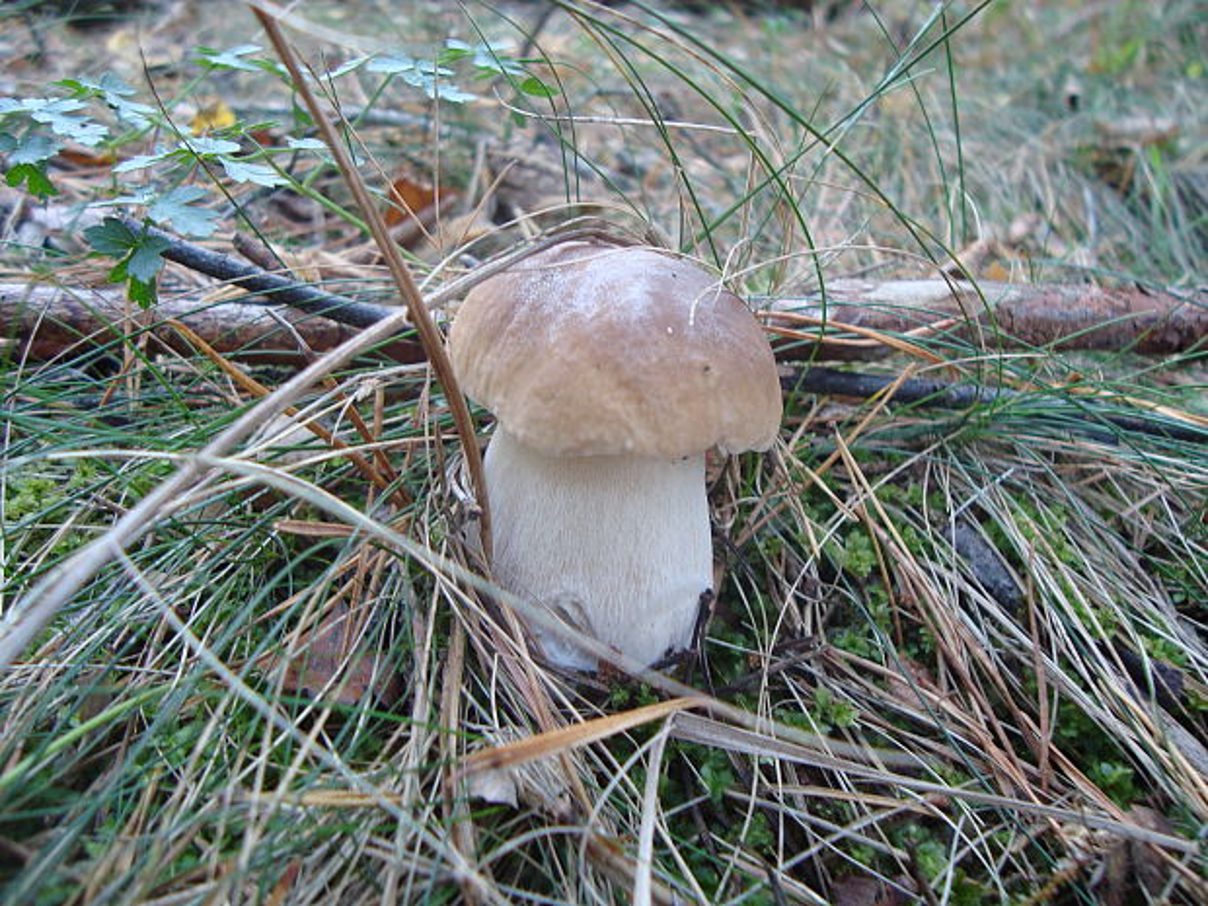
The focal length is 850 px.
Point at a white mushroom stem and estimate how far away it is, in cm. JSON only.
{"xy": [603, 546], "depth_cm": 20.6}
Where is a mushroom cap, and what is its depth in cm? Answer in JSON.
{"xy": [618, 355], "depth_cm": 17.7}
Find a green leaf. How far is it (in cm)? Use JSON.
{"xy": [65, 119], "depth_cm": 21.1}
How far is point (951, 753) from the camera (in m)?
0.206
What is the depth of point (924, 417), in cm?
27.5
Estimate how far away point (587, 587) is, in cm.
20.7
